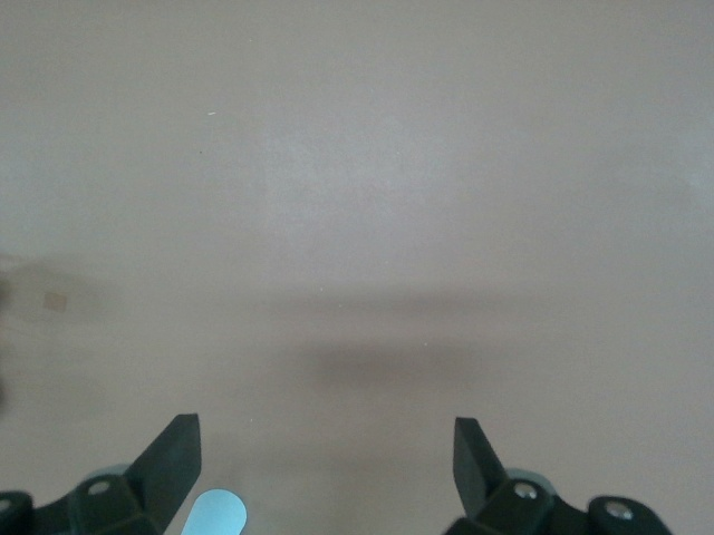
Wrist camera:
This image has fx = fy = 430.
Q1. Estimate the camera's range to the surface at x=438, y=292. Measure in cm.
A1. 56.1 centimetres

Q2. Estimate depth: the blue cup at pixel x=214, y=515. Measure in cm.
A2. 55.3 centimetres

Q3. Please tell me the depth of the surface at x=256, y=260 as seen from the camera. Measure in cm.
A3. 56.0 centimetres

